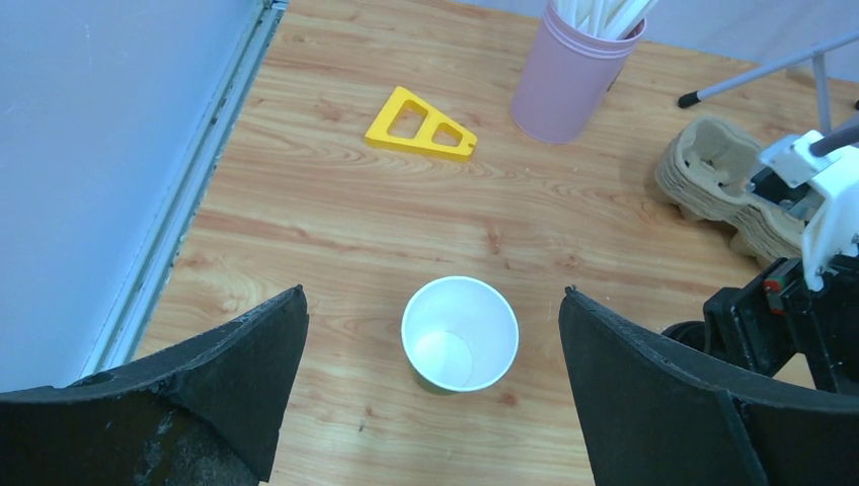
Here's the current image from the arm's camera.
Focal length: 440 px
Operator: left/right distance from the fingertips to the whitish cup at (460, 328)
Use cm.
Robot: right 2.3 centimetres
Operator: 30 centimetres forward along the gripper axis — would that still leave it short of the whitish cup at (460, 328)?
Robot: no
